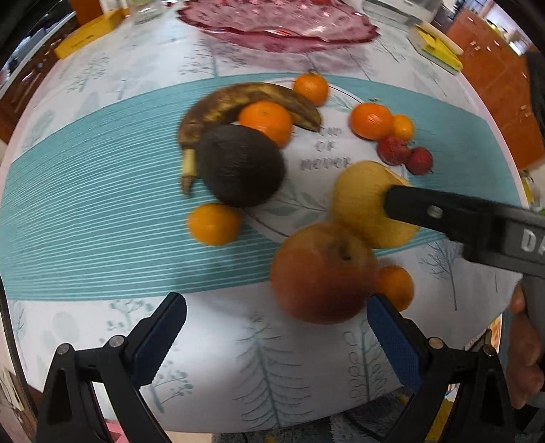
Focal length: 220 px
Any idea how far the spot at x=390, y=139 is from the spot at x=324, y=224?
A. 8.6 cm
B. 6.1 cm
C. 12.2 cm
C.
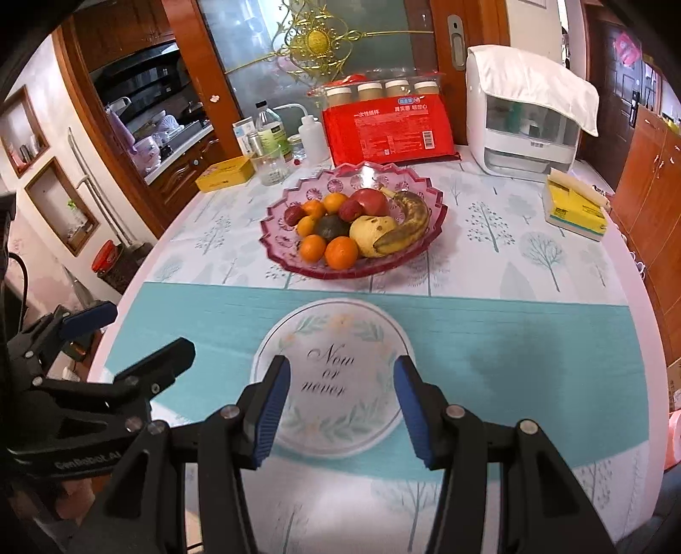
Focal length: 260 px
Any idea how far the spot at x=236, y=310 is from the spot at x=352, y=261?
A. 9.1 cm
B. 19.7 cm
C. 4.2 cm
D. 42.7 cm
B.
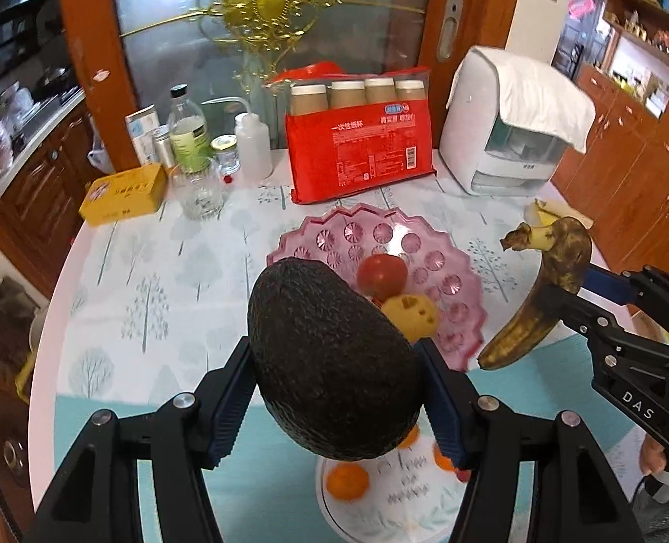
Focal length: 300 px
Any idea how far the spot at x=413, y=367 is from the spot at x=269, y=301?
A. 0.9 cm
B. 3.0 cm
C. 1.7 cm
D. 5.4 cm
D.
